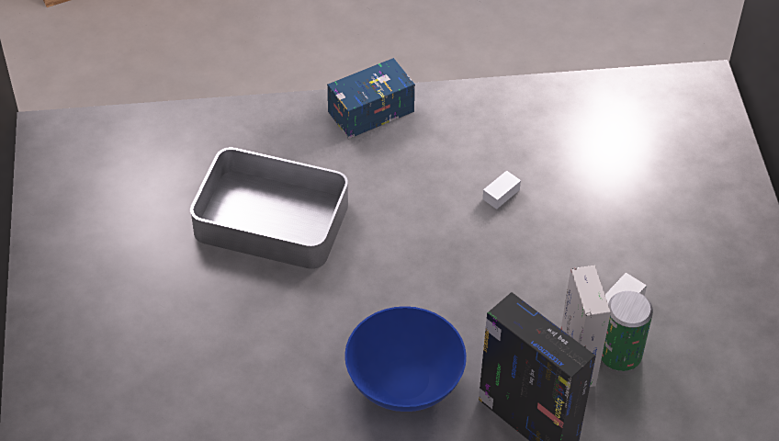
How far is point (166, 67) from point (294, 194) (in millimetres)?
1173

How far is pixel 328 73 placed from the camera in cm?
362.0

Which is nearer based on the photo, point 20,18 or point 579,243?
point 579,243

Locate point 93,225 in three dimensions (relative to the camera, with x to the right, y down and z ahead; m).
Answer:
(-0.479, 0.008, 2.516)

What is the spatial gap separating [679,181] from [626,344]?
0.41m

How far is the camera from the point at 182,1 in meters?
3.77

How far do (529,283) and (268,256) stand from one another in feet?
1.36

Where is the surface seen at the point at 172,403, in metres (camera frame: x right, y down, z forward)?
(-0.321, 0.271, 2.302)

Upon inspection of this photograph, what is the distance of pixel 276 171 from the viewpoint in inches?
100.67

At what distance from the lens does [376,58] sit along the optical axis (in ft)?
11.99

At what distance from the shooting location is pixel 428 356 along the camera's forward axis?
2348mm

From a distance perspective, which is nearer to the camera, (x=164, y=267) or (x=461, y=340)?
(x=461, y=340)

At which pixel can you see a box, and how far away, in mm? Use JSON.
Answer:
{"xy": [587, 312], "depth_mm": 2181}

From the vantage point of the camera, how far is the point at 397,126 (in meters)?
2.66

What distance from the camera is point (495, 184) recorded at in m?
2.55

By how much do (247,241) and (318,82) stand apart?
3.945ft

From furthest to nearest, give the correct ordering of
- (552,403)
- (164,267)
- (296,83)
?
1. (296,83)
2. (164,267)
3. (552,403)

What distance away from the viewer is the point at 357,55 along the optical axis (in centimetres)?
366.0
